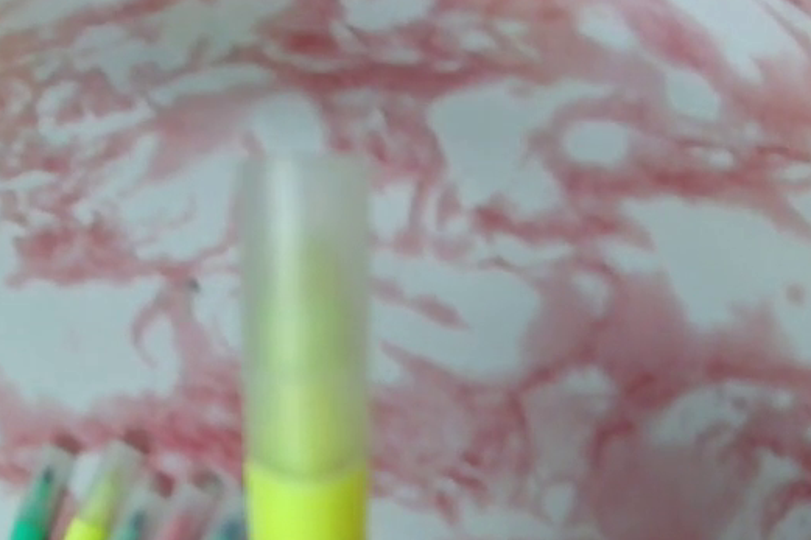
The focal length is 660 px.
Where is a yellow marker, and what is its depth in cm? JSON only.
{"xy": [304, 206], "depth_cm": 6.4}
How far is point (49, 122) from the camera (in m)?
0.353
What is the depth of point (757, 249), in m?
0.202
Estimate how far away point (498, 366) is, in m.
0.222
